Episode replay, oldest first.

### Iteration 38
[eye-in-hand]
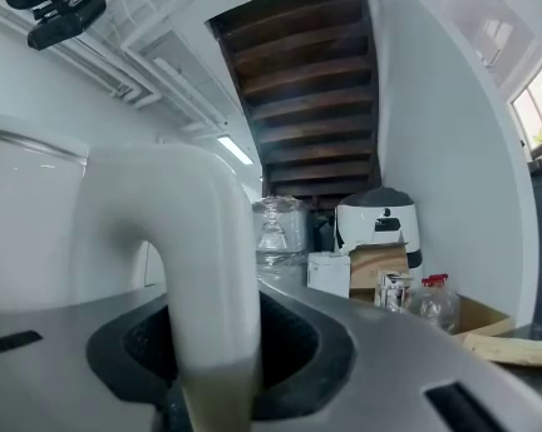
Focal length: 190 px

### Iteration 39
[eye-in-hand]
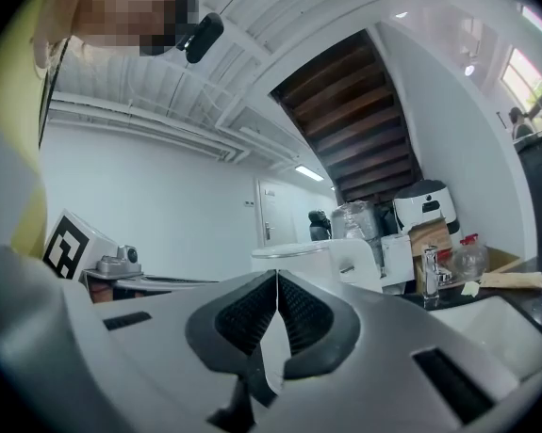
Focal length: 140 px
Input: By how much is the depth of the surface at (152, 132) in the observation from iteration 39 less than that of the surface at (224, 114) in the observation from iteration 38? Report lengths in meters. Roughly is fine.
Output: 1.1 m
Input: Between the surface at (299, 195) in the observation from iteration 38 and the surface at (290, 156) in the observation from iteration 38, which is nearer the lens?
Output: the surface at (290, 156) in the observation from iteration 38
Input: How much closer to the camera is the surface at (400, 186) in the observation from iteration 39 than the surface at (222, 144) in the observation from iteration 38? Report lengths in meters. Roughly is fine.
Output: 1.7 m
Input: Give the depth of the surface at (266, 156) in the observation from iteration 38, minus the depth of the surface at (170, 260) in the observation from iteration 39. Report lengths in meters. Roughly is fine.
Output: 0.5 m
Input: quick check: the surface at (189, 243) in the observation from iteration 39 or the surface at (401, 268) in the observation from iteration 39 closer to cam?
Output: the surface at (401, 268) in the observation from iteration 39
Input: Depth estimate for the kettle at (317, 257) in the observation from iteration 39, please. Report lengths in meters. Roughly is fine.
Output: about 0.2 m
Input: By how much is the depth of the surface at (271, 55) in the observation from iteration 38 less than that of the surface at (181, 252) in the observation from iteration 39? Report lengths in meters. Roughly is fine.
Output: 0.5 m
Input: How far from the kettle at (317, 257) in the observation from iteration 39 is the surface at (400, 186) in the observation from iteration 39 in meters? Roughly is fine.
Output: about 2.6 m
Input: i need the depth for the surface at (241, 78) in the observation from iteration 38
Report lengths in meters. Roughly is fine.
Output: about 1.6 m
